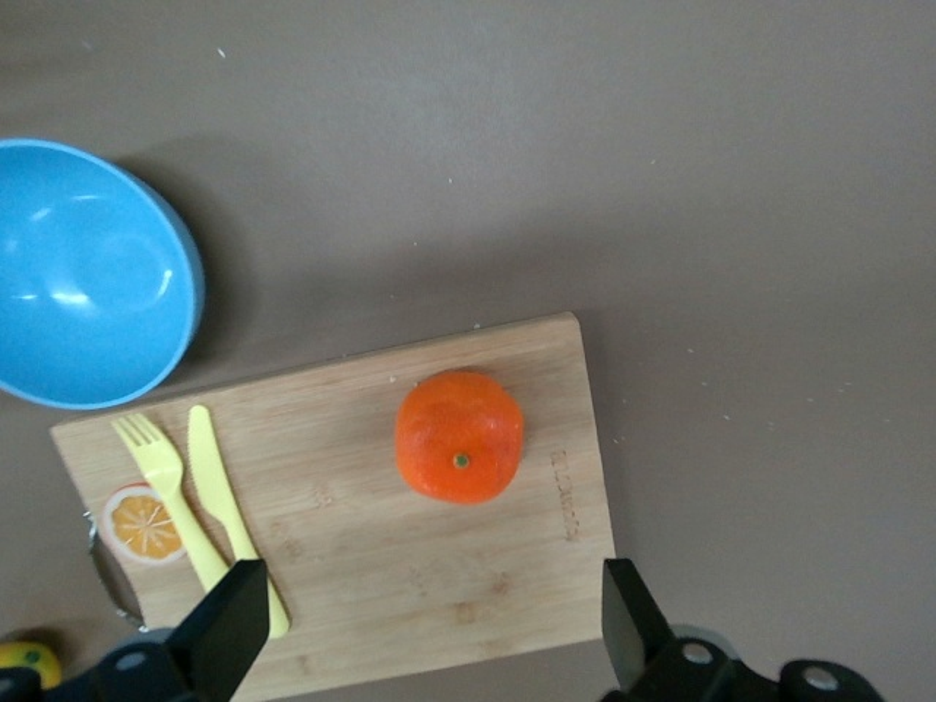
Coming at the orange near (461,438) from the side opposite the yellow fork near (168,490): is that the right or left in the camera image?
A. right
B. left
A

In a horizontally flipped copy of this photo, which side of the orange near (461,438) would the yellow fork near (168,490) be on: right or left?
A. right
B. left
A

